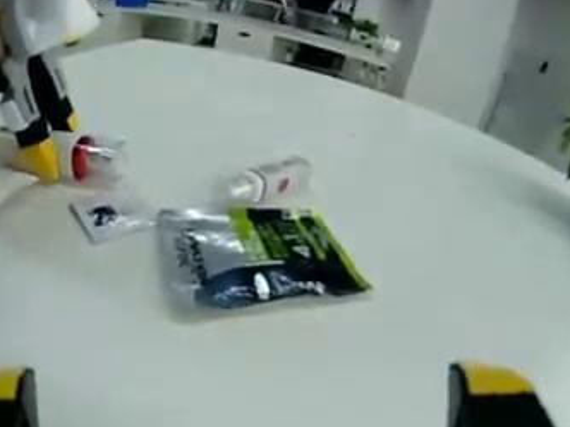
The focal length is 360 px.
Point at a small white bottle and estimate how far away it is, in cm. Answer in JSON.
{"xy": [266, 182], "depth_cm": 34.9}
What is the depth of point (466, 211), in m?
0.44
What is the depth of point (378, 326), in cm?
24.5
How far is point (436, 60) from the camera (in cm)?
217.1
